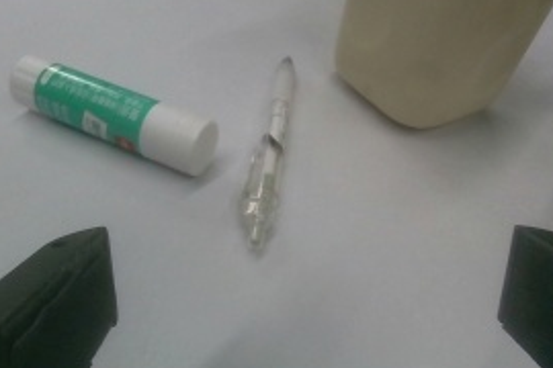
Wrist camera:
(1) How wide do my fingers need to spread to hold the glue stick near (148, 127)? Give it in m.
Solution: 0.023 m
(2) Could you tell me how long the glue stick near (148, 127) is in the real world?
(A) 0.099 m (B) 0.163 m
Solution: (A) 0.099 m
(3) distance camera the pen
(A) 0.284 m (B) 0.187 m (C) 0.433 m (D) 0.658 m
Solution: (B) 0.187 m
